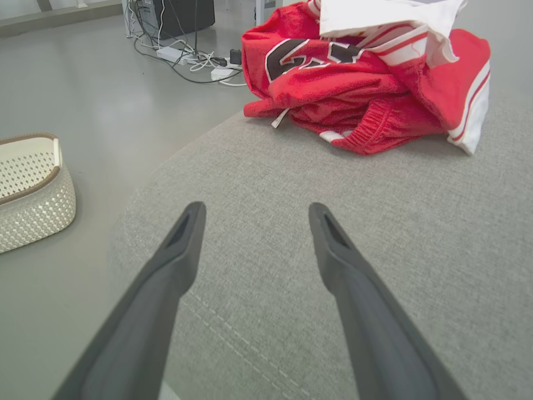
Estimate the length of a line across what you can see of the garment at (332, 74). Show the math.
Actual size ≈ 23.8 cm
Opposite edges: (242, 56), (486, 107)
Size in pixels = √((486 - 242)² + (107 - 56)²) = 249 px
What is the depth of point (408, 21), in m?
0.18
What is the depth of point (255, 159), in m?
0.24
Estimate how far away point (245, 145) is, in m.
0.26
